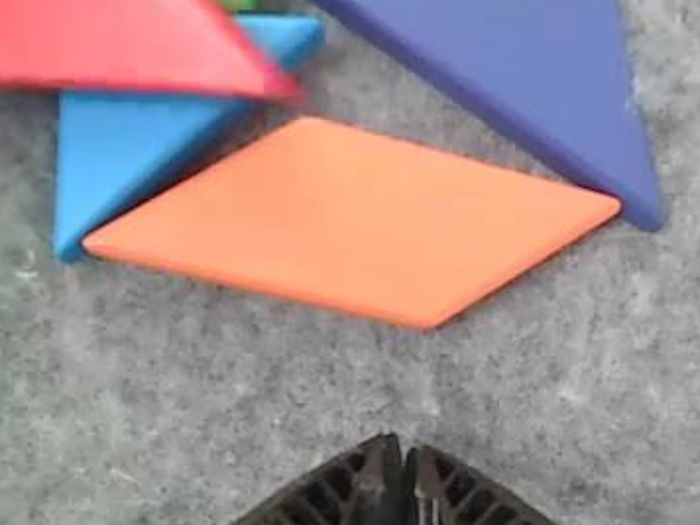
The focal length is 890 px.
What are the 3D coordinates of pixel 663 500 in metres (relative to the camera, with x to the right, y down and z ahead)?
(0.050, 0.038, 0.137)

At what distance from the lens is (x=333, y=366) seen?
0.446ft

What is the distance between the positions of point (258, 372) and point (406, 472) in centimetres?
2.7

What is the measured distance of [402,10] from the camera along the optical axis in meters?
0.133

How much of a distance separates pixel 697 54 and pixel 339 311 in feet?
0.240

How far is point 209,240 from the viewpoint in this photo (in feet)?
0.419

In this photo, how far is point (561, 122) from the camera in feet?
0.437

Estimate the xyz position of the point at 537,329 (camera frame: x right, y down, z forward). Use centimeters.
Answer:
(3.0, 1.1, 13.9)

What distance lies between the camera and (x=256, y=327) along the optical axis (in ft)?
0.445

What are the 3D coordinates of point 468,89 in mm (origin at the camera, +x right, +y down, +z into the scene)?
(18, -26, 133)

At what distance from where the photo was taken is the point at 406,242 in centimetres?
13.0

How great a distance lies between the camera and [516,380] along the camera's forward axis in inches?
5.42

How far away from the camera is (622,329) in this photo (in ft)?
0.459

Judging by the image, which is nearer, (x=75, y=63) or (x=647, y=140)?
(x=75, y=63)

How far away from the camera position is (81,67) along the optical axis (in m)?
0.122

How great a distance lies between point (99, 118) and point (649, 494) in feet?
0.327

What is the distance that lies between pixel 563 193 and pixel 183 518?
0.074 m

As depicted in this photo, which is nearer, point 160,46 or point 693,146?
point 160,46

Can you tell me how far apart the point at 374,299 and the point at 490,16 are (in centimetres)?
4.6

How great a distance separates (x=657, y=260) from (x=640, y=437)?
0.029 metres
